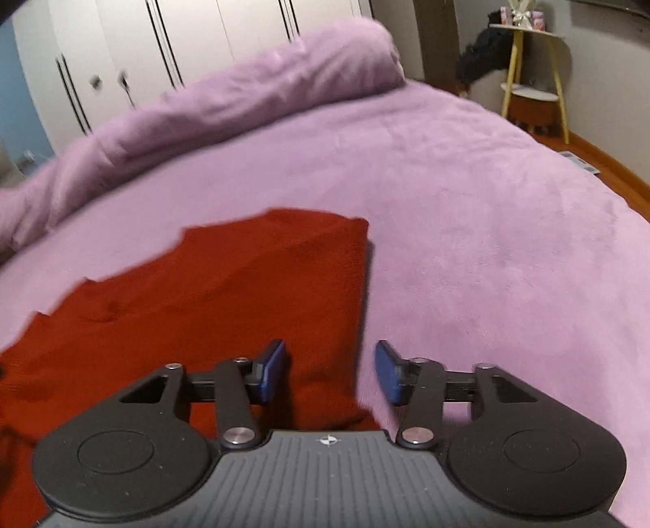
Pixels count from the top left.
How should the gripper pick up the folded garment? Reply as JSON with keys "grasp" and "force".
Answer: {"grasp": "pinch a folded edge, taking all the layers together", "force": "gentle"}
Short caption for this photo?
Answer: Gripper reaching for clothing on a bed
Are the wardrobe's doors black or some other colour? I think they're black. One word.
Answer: White
Say whether the spot at (401, 306) is located less than 11 cm from the camera that shot this. Answer in JSON.
Answer: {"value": false}
What distance separates the sweater @ (203, 308) from the camera, in centimeters? A rough figure will do. Answer in JSON.
Answer: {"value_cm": 21}
